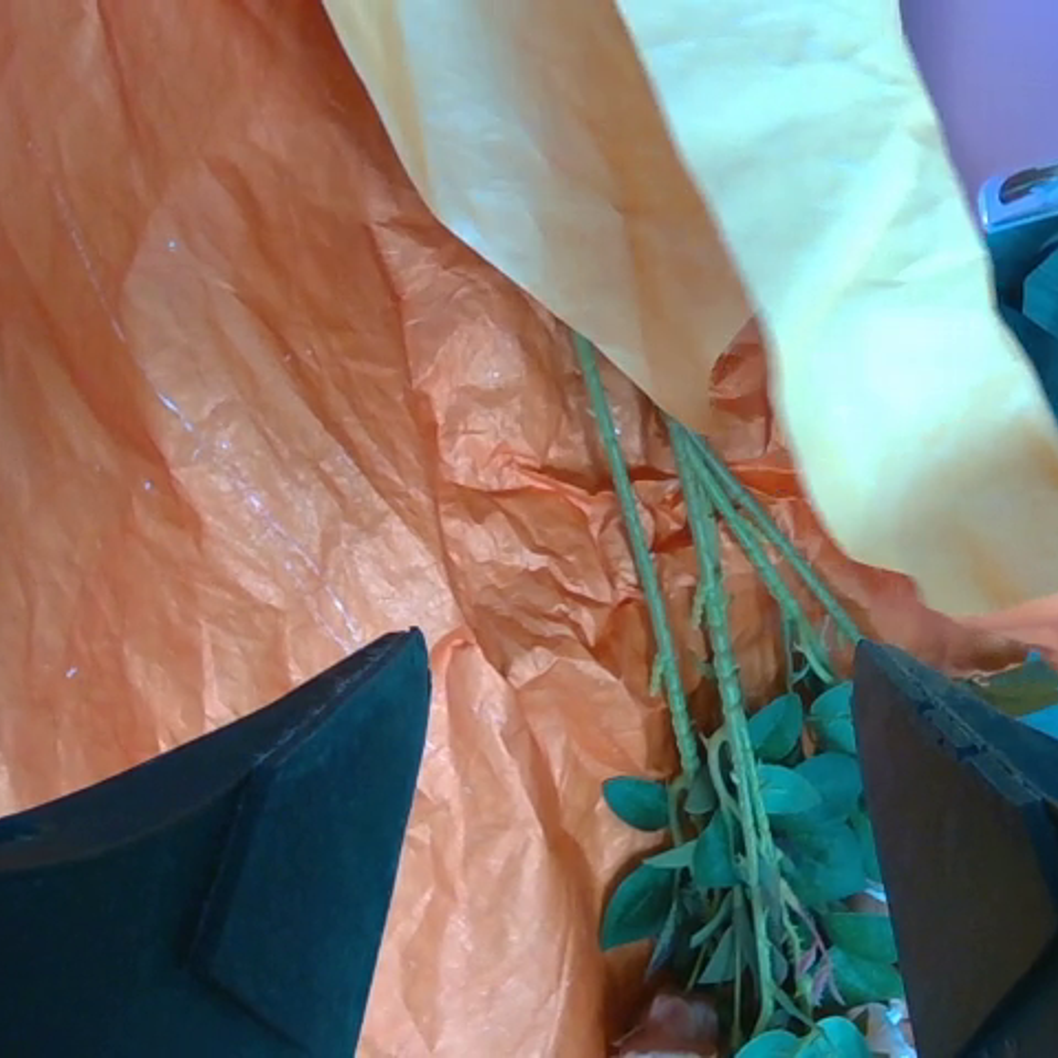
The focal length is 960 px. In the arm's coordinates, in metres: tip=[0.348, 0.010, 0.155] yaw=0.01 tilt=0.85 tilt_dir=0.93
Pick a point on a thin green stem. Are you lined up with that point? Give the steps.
Thin green stem: at (585, 347)
Where the gripper would land if it went straight down: (345, 501)
Gap right in the picture ~ 0.074 m
Gap up in the picture ~ 0.040 m
Picture right, in the arm's axes = (cos(yaw), sin(yaw)) = (cos(0.01), sin(0.01)) = (1.000, 0.010)
Picture up, in the arm's axes = (-sin(yaw), cos(yaw)) = (-0.010, 1.000)
Move = gap right * picture right + gap up * picture up = 0.074 * (1.000, 0.010) + 0.040 * (-0.010, 1.000) = (0.074, 0.041) m
Goal = tip + move = (0.348, 0.010) + (0.074, 0.041) = (0.422, 0.051) m
Length of the move = sqrt(0.074**2 + 0.041**2) = 0.085 m
Lined up (within 0.02 m)? 0.085 >= 0.02, so no
